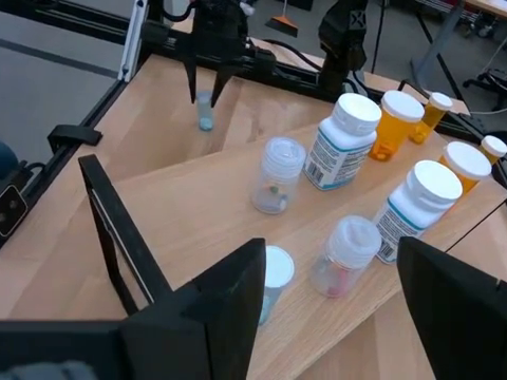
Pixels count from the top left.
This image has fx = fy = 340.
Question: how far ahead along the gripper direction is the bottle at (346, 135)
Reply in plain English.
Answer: The along-axis distance from the fingertips to the bottle at (346, 135) works out to 0.19 metres.

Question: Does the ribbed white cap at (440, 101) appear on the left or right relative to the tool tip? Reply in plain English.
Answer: To grasp the ribbed white cap at (440, 101), the jaws have to slide right.

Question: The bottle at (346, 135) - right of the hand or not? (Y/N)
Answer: Y

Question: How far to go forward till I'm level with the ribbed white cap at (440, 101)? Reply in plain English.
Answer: Along the tool axis, the ribbed white cap at (440, 101) sits beyond the tool tip by 0.30 metres.

